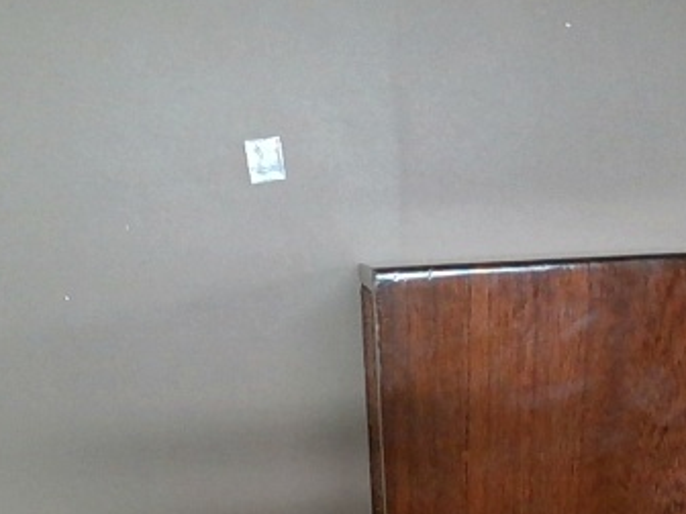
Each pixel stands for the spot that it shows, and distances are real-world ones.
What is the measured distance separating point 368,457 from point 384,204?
0.588ft

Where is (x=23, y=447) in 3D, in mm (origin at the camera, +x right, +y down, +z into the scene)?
(-224, 134, 550)

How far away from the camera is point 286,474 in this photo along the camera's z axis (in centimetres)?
55.4

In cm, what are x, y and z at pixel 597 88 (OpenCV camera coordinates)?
(17.8, -11.7, 56.1)

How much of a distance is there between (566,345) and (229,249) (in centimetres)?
27.6

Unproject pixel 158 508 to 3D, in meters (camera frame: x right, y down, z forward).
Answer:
(-0.132, 0.179, 0.552)

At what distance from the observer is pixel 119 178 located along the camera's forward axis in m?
0.553

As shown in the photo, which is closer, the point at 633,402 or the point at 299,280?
the point at 633,402

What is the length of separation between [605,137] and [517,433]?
0.948ft

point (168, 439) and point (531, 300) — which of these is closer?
point (531, 300)

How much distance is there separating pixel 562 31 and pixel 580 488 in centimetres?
33.9

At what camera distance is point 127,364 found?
55.2cm

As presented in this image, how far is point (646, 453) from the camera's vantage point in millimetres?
349

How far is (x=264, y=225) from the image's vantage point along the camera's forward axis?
555 mm

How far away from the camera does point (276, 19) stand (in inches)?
21.88

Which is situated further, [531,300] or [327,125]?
[327,125]

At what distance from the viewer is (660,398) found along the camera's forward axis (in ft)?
1.145

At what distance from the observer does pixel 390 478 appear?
349mm

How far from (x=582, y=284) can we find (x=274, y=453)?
11.33 inches

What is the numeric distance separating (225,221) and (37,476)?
0.732 feet

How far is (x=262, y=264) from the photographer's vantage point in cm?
55.5
